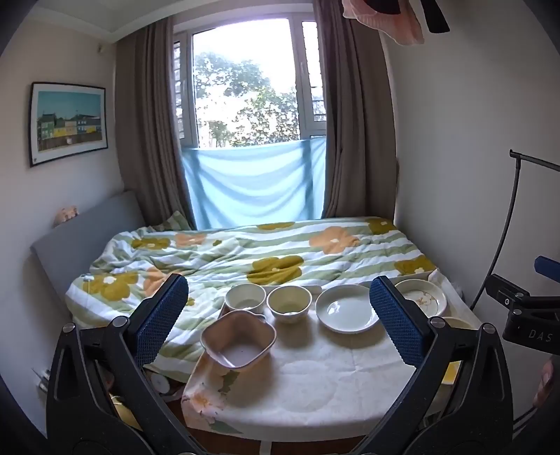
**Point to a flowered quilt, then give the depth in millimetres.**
column 245, row 256, 1147 mm

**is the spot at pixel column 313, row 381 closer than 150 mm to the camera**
no

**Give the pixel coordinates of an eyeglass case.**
There isn't an eyeglass case in this view.

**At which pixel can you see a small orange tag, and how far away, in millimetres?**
No small orange tag in view, so I can't say.

